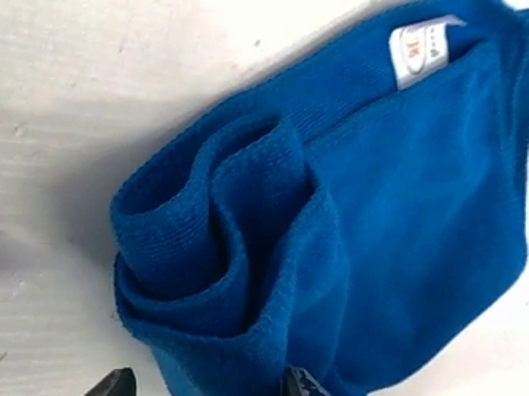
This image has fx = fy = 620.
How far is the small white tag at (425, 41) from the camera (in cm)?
21.5
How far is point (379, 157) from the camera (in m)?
0.22
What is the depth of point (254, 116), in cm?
18.4
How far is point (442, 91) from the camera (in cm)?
22.2
